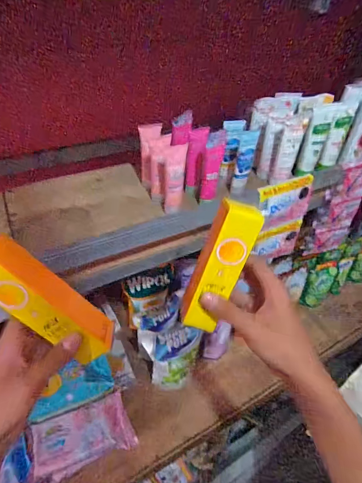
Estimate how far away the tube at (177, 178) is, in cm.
55.5
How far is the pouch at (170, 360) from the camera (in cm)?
71.9
